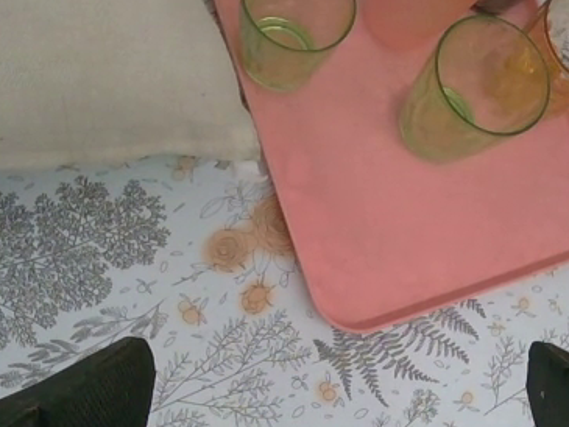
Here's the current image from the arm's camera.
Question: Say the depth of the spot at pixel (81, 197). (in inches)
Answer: Estimated at 16.4 inches.

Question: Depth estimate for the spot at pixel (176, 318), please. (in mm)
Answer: Estimated at 408 millimeters.

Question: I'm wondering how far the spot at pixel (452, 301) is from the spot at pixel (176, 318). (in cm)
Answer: Around 19.9 centimeters.

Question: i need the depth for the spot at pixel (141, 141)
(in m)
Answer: 0.354 meters from the camera.

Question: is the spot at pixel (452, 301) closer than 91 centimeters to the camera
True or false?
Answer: true

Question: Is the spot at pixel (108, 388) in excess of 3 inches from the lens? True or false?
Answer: true

